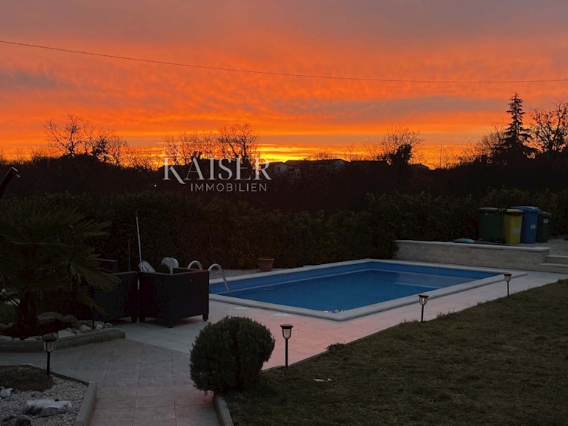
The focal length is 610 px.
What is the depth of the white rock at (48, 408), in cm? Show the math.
Endpoints: (24, 407), (72, 407)
True size ≈ 40.3 cm
Size in pixels = 72 - 24 = 48 px
Depth = focal length × true size / size in pixels = 610 × 40.3 / 48 = 512.1 cm
